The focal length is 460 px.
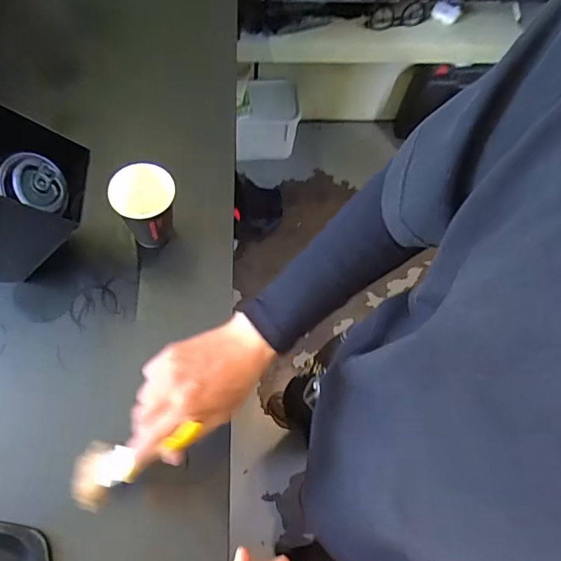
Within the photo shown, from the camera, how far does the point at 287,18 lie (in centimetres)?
110.3

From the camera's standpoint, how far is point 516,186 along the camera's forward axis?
25.9cm

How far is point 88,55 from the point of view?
1.11 metres

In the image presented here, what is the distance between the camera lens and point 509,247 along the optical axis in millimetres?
246

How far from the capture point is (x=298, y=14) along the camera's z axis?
1.09 m

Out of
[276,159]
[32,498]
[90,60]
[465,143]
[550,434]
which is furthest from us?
[276,159]

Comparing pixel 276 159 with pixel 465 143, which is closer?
pixel 465 143

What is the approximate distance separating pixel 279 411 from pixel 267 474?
0.19 m

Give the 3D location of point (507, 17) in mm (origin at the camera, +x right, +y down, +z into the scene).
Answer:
(512, -598, 1184)

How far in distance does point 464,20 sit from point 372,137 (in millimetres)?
758

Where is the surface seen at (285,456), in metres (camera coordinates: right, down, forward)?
(0.011, 0.547, 1.405)

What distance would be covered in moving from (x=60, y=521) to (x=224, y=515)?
18.4 centimetres

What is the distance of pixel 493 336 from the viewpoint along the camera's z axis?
0.787 feet

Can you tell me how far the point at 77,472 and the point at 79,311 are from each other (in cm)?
20.9

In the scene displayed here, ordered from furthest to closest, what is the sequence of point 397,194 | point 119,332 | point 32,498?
point 119,332
point 32,498
point 397,194

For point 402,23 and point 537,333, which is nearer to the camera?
point 537,333

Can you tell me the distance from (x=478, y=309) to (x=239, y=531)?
127.3 centimetres

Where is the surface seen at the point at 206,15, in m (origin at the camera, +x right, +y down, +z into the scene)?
(-0.173, -0.591, 1.084)

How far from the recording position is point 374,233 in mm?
427

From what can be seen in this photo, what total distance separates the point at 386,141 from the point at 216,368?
1701 millimetres

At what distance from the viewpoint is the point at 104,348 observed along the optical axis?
0.56 metres

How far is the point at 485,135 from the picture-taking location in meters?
0.33

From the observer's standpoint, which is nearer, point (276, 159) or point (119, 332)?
point (119, 332)
